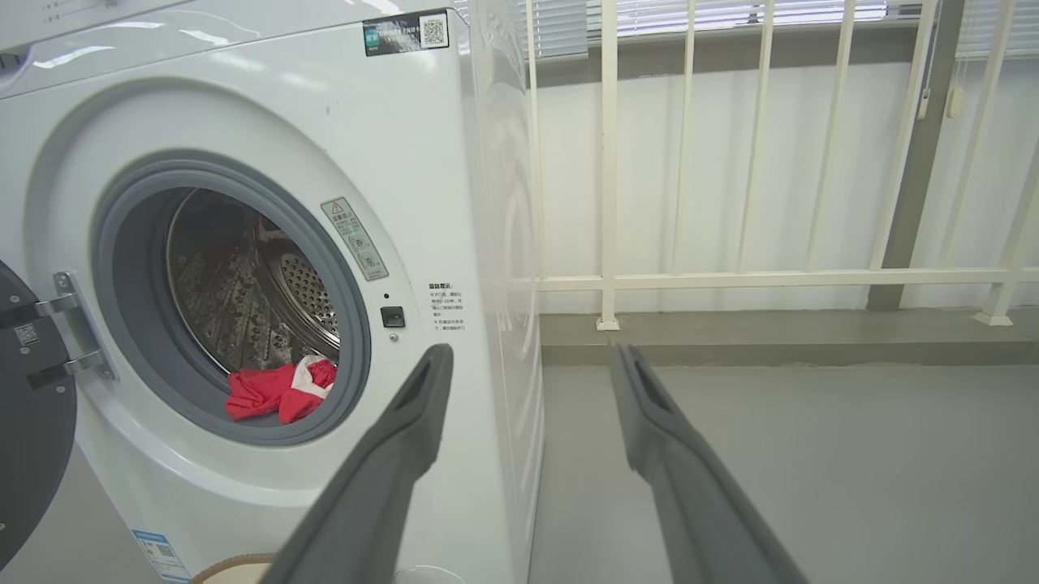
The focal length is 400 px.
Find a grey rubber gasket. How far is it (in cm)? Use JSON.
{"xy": [171, 363], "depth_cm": 48.9}
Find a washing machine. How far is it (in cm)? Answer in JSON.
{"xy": [265, 155], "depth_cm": 34.9}
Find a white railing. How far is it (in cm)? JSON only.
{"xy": [726, 278], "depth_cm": 118.0}
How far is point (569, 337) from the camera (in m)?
1.227
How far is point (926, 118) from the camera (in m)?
1.035
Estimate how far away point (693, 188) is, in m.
1.164
